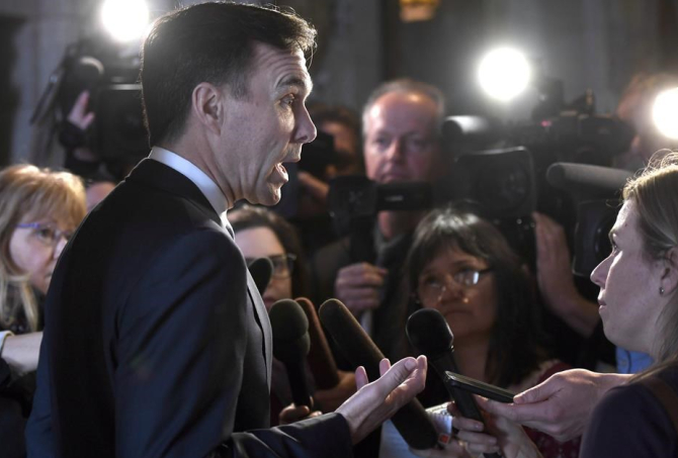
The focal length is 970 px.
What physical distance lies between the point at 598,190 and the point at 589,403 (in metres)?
0.80

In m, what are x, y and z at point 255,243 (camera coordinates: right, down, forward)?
(-0.24, 0.04, 2.77)

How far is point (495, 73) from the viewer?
2961 millimetres

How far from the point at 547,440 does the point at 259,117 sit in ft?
3.64

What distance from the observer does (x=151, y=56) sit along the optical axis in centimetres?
146

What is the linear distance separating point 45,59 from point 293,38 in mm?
3307

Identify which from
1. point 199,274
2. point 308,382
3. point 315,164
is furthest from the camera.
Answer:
point 315,164

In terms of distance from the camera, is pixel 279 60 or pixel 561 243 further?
pixel 561 243

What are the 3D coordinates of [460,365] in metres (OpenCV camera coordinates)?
(0.30, 0.33, 2.36)

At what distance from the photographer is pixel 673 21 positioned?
3.72 metres

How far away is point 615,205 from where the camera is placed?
221 centimetres

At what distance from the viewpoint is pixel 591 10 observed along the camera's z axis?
13.5 feet

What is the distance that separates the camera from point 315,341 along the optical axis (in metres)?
2.13

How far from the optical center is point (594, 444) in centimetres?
129

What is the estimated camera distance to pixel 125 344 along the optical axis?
4.18ft

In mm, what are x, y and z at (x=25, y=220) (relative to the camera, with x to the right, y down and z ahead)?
(-807, -21, 2518)

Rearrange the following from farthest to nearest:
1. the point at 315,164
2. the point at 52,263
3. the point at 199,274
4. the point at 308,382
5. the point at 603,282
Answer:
1. the point at 315,164
2. the point at 52,263
3. the point at 308,382
4. the point at 603,282
5. the point at 199,274

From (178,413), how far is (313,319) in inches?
33.4

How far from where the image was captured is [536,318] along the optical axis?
2.45 metres

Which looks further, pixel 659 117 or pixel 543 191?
pixel 543 191

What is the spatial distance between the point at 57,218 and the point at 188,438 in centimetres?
146

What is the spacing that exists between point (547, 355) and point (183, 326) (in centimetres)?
138

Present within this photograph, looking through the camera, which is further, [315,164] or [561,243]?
[315,164]
